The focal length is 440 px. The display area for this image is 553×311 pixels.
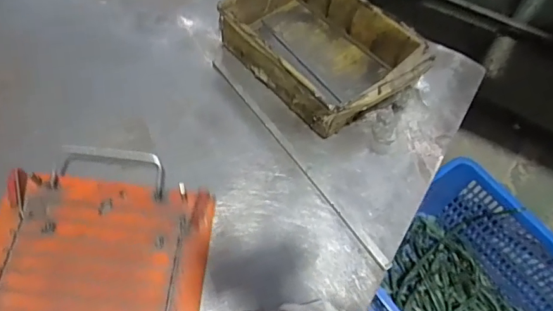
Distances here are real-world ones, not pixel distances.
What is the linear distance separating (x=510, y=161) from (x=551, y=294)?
0.407 metres

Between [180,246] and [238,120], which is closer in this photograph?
[180,246]

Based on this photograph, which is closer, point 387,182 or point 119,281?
point 119,281

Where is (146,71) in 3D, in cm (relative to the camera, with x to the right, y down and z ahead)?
(-19.3, -12.5, 62.9)

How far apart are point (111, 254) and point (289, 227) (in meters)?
0.206

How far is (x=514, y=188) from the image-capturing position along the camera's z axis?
133.0cm

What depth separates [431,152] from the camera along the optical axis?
1.928 ft

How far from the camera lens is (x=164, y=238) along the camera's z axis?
48.7 centimetres

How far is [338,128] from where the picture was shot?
589 millimetres

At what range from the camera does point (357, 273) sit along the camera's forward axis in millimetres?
512

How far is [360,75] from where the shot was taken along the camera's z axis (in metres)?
0.633

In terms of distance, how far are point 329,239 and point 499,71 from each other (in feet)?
3.865

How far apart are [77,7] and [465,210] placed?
99.2 cm

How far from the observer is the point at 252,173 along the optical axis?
557mm

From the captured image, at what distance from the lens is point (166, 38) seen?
0.653 metres

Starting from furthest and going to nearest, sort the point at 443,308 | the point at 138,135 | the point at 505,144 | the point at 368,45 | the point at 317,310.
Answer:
the point at 505,144
the point at 443,308
the point at 368,45
the point at 138,135
the point at 317,310

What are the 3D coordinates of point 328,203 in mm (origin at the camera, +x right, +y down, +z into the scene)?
(61, 56, 538)

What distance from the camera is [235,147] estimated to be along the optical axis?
1.880ft

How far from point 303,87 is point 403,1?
136.9cm

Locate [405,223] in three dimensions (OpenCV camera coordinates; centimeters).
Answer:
(15.1, 8.0, 54.3)

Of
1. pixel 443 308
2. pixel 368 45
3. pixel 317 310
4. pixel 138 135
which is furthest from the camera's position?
pixel 443 308

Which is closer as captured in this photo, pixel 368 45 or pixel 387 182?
pixel 387 182

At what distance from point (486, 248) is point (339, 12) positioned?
80.0cm
